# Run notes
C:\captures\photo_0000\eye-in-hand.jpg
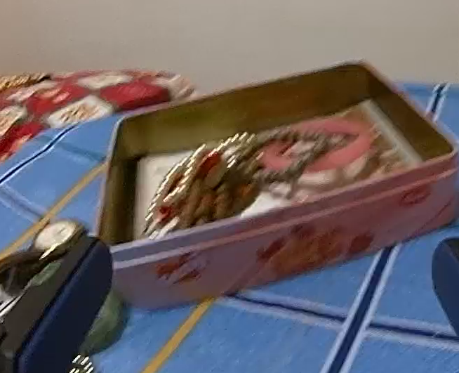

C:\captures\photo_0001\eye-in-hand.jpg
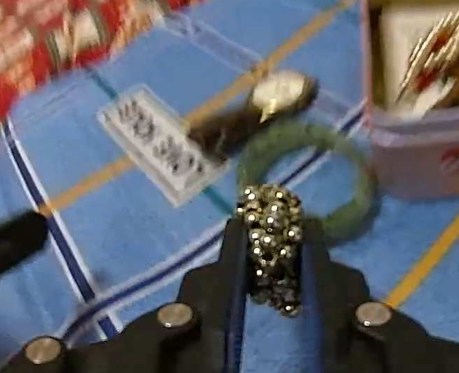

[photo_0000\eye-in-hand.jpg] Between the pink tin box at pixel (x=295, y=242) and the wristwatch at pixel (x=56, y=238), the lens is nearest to the pink tin box.
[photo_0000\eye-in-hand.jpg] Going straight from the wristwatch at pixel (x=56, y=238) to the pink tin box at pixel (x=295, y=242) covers 169 millimeters.
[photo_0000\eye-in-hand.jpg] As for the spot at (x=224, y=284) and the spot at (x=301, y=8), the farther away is the spot at (x=301, y=8).
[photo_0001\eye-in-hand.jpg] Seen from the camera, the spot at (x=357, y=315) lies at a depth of 76 millimeters.
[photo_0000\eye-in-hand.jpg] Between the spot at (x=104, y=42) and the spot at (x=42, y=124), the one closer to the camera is the spot at (x=42, y=124).
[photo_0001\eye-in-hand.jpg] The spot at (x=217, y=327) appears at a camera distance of 79 millimeters.
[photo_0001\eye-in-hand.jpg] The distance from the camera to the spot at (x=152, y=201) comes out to 226 millimeters.
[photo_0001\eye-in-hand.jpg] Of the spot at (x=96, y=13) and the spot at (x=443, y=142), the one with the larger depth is the spot at (x=96, y=13).
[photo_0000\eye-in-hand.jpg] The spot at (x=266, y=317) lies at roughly 213 millimeters from the camera.
